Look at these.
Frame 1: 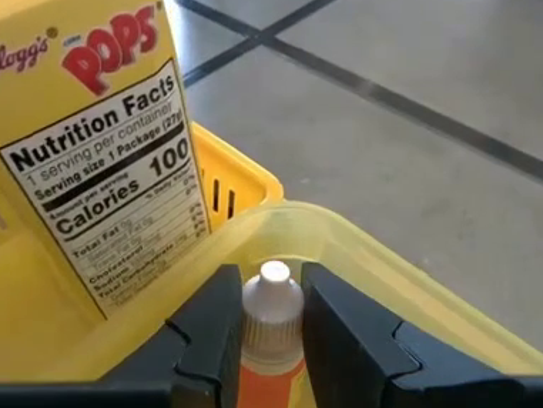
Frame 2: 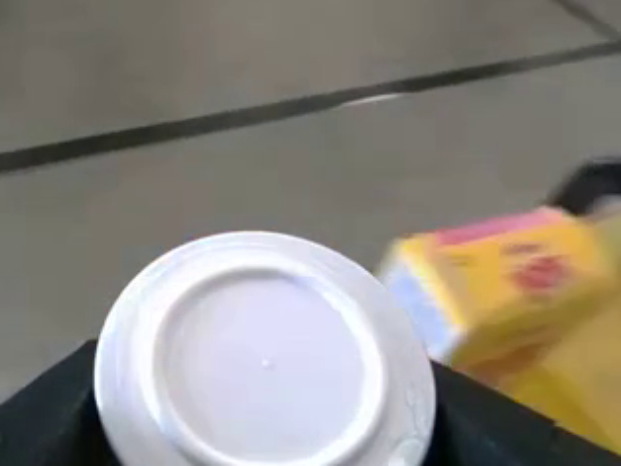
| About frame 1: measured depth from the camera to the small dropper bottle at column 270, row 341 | 0.10 m. |
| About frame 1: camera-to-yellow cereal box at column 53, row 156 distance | 0.08 m. |
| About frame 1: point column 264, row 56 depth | 1.78 m. |
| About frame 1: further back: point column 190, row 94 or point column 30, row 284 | Point column 190, row 94. |
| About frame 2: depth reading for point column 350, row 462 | 0.08 m. |
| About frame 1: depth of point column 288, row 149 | 1.45 m. |
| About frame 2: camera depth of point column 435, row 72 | 2.34 m. |
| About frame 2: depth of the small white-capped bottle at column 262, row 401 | 0.08 m. |
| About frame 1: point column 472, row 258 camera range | 1.19 m. |
